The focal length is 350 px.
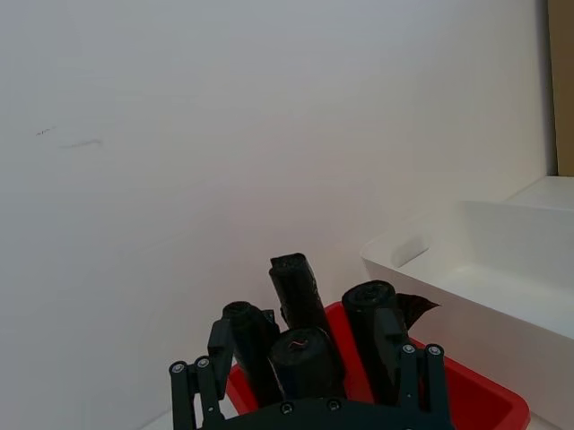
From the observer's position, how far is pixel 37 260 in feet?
1.223

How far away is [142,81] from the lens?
40.0cm

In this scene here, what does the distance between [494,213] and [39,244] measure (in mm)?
562

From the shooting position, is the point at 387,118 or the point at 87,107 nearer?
the point at 87,107

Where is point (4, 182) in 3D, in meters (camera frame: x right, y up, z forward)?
(-0.287, 0.028, 0.354)

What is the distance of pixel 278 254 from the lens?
1.659ft

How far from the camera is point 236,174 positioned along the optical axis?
0.463 m

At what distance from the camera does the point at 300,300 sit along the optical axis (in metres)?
0.373

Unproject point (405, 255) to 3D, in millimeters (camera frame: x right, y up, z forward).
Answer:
(170, -67, 512)

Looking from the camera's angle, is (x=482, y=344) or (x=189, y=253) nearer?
(x=482, y=344)

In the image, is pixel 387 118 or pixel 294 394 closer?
pixel 294 394

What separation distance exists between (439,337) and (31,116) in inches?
19.23

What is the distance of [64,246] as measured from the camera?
15.08 inches

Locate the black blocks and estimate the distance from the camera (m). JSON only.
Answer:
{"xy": [306, 296], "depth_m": 0.375}

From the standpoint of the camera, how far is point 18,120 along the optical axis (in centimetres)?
35.4

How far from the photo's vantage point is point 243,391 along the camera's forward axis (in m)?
0.370

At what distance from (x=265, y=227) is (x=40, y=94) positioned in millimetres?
295

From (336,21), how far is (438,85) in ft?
0.728
